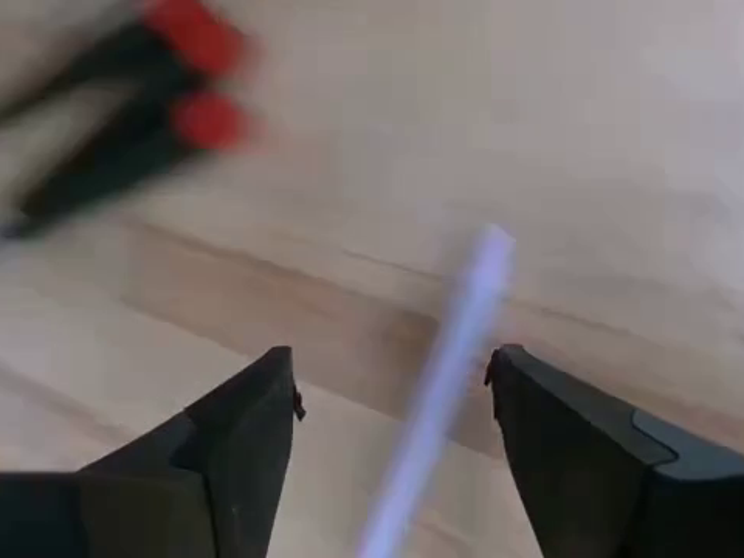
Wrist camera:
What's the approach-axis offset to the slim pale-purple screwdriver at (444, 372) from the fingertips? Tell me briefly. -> The approach-axis offset between the TCP and the slim pale-purple screwdriver at (444, 372) is 1.4 cm.
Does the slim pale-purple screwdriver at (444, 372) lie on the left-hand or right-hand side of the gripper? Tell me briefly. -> Horizontally, the slim pale-purple screwdriver at (444, 372) is offset from the gripper to the right.
